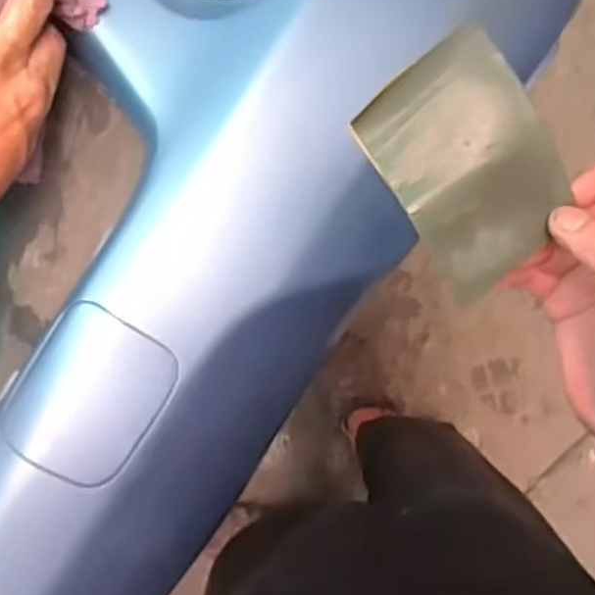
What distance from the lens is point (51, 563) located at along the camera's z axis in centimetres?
42.7

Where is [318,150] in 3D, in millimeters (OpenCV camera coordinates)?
(12, -87, 444)

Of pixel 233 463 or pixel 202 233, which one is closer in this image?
pixel 202 233

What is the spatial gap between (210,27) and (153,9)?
0.039 m

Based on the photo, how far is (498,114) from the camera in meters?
0.316

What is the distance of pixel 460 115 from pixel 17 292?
0.324 meters

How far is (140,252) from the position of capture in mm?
438

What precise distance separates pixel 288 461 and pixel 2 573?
91.3 cm

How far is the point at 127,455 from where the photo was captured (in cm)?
43.2

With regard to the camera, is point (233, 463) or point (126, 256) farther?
point (233, 463)

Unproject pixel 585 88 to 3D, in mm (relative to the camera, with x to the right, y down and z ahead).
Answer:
(477, -346, 1243)

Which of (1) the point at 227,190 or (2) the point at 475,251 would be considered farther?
(1) the point at 227,190

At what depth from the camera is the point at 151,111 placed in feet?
1.487

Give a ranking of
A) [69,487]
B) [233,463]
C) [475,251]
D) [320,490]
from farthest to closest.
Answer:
[320,490], [233,463], [69,487], [475,251]

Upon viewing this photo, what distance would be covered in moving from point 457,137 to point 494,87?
25mm

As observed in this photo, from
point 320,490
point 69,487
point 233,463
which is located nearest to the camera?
point 69,487

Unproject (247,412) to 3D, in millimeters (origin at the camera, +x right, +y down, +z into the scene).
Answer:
(-35, 80, 520)

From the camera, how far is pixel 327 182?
0.446 m

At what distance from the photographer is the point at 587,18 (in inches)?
48.03

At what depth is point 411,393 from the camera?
1354mm

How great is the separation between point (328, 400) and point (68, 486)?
2.922ft

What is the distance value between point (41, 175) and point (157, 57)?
0.115 meters

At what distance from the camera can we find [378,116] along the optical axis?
32.4 centimetres
